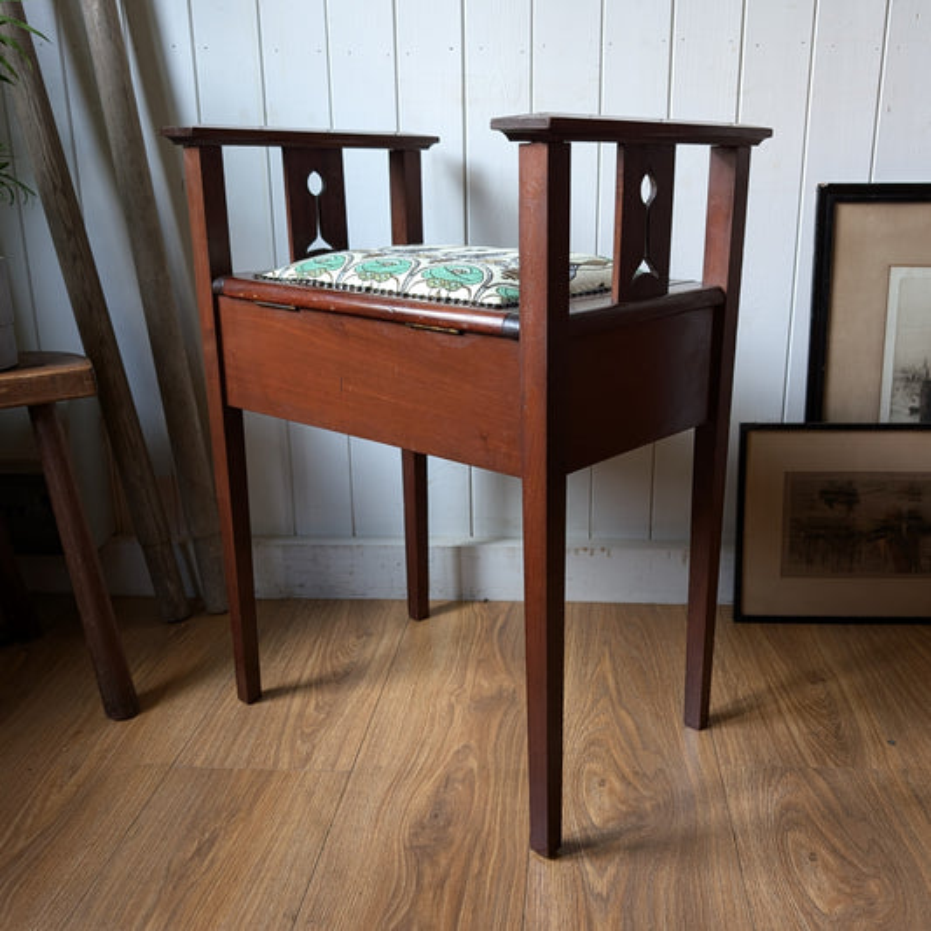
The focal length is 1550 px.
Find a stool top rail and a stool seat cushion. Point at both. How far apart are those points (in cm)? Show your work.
Stool top rail: pixel (624, 131), depth ≈ 161.7 cm
Stool seat cushion: pixel (439, 275), depth ≈ 174.8 cm
Gap in the image plane ≈ 23.6 cm
Depth gap = 174.8 - 161.7 = 13.1 cm
Total distance = √(gap in the image plane² + depth gap²) = √(23.6² + 13.1²) = 27.0 cm
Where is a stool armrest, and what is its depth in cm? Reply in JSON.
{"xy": [294, 137], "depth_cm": 197.7}
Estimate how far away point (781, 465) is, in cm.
226.2
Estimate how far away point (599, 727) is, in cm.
202.7
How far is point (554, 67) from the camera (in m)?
2.188
